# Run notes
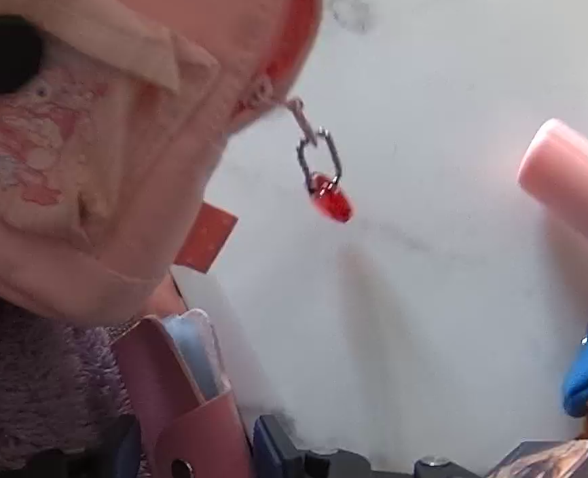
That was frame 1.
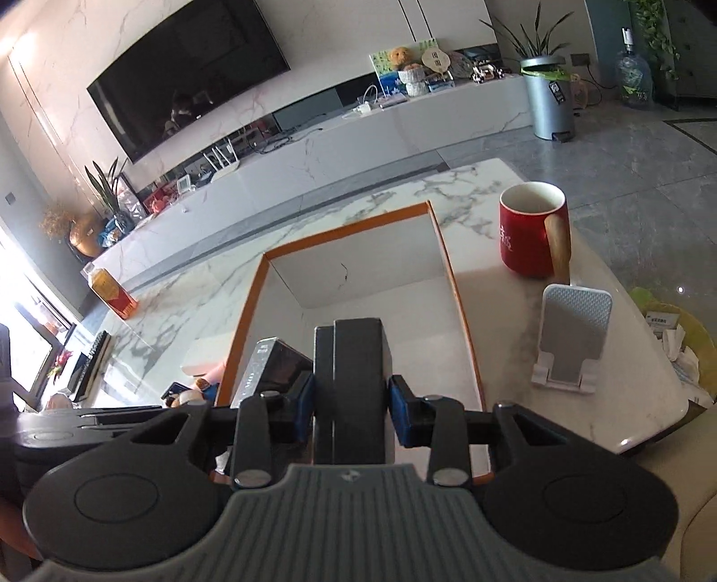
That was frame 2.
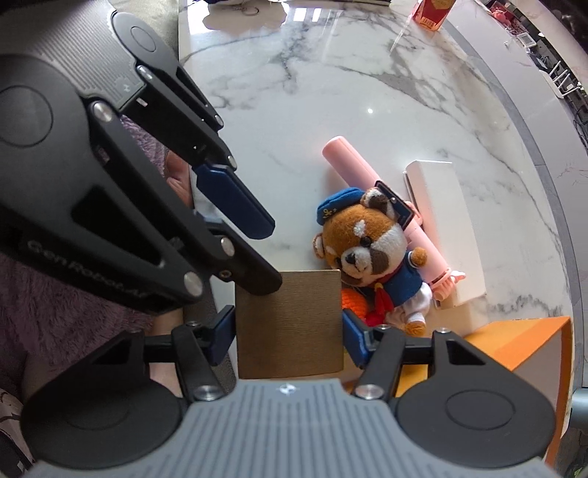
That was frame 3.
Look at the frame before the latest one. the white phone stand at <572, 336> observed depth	9.1 inches
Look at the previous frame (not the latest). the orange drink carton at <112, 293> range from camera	26.6 inches
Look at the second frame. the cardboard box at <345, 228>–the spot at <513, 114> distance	61.8 inches
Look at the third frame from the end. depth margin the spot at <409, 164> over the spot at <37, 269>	3.4 inches
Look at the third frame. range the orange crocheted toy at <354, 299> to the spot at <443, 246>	4.4 inches
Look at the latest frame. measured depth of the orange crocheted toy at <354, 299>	8.0 inches
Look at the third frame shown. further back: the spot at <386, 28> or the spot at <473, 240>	the spot at <386, 28>
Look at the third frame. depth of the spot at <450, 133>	12.5 inches
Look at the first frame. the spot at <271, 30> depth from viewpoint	4.0 inches
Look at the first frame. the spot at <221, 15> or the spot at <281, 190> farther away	the spot at <281, 190>
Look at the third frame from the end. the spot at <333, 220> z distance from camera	7.2 inches
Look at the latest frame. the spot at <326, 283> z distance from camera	5.1 inches
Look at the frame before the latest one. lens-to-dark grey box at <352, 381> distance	5.0 inches
